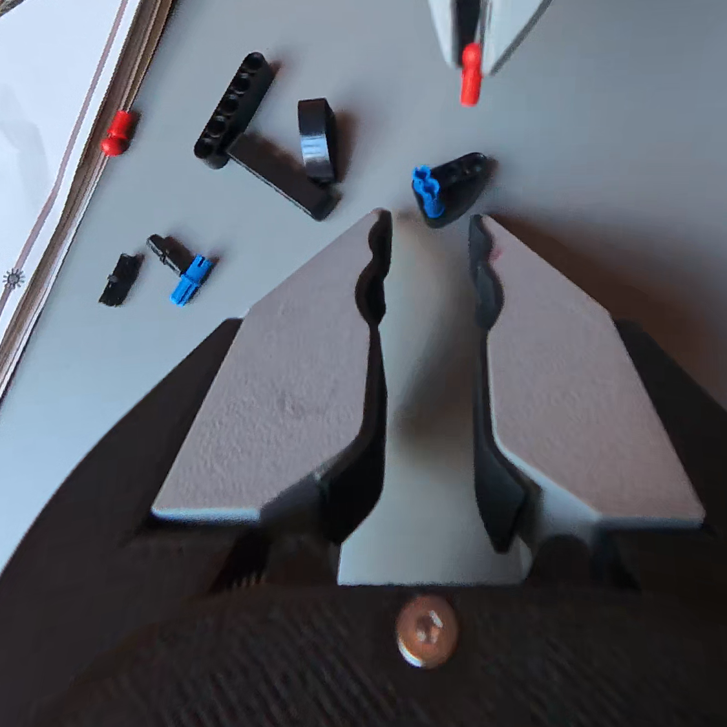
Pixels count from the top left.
Q1. From the camera's viewpoint, is the spot at <505, 720> closer in than the spot at <68, 329>? Reply YES or NO.
A1. YES

Q2. From the camera's viewpoint, is the spot at <214, 170> closer in than the spot at <452, 13>? Reply YES or NO.
A2. NO

Q3. From the camera's viewpoint, is the spot at <632, 333> closer in than the spot at <700, 145>? Reply YES or NO.
A3. YES

Q4. Can you tell how far the spot at <88, 275> is from the camera? Answer in millimetres.
A4. 173mm

Q5. Give the 3D distance separating the spot at <68, 329> and the spot at <214, 170>. Answer in millimetres.
A5. 65mm

Q6. Find the distance between the spot at <452, 13> and the spot at <632, 333>. Answer in millimetres.
A6. 81mm

Q7. Next, the distance between the spot at <88, 275> and the spot at <700, 145>. Answer in millimetres.
A7. 192mm

